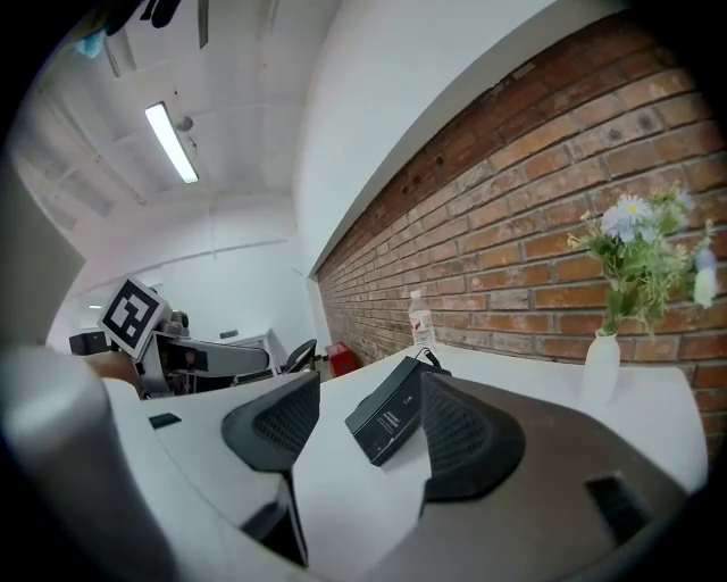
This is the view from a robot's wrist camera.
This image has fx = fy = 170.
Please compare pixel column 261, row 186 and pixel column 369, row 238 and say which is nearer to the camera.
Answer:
pixel column 369, row 238
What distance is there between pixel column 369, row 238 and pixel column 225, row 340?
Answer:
about 2.61 m
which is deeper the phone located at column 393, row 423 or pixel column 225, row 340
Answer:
pixel column 225, row 340
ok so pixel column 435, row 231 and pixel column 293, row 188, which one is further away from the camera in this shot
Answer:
pixel column 293, row 188
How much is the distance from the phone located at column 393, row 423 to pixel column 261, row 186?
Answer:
about 3.70 m
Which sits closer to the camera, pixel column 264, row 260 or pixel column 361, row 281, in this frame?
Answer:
pixel column 361, row 281
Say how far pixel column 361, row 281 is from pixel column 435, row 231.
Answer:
about 0.71 m
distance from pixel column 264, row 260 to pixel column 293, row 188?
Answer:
about 1.35 m
